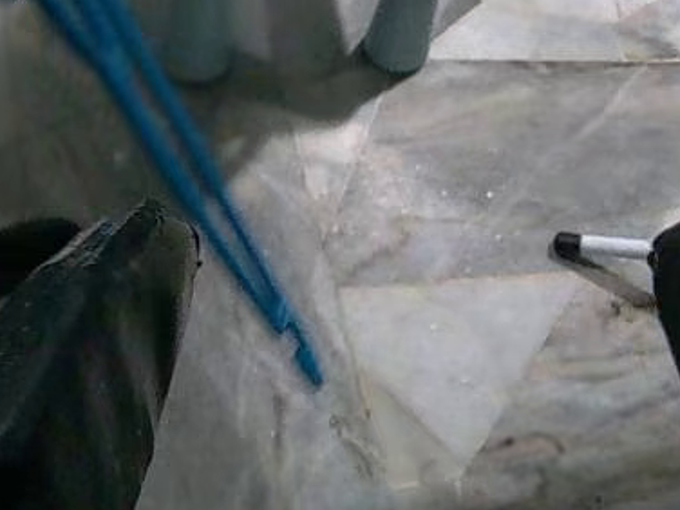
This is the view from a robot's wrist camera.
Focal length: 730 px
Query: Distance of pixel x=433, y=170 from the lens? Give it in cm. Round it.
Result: 91cm.
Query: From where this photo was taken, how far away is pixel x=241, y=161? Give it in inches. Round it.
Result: 35in.
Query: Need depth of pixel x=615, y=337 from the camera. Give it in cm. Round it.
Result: 88cm.
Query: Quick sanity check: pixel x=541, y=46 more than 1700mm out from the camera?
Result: No.
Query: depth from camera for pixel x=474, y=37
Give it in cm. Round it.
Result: 99cm.
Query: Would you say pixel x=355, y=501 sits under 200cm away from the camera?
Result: Yes.
